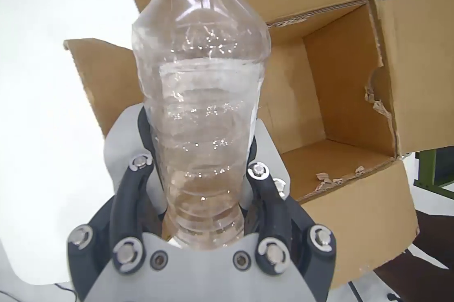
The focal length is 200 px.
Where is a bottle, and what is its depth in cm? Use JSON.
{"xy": [201, 46], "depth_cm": 7.1}
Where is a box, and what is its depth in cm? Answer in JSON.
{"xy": [367, 81], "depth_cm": 28.9}
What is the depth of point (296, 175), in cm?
31.2
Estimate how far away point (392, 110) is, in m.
0.267
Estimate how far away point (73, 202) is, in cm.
38.1
